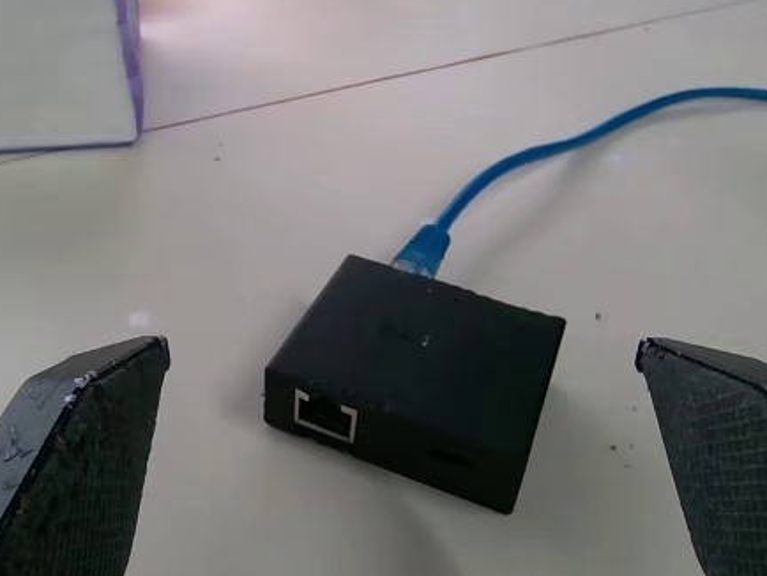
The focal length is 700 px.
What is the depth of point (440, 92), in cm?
28.9
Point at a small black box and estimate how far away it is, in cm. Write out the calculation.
Pixel: (405, 371)
Endpoints: (286, 340), (538, 417)
Apparent span = sqrt((538 - 286)**2 + (417 - 340)**2) = 264 px
Real span ~ 5.4 cm
Depth = focal length * real span / apparent span = 700 * 5.4 / 264 = 14.3 cm
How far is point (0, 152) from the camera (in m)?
0.235
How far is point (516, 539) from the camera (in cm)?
13.6
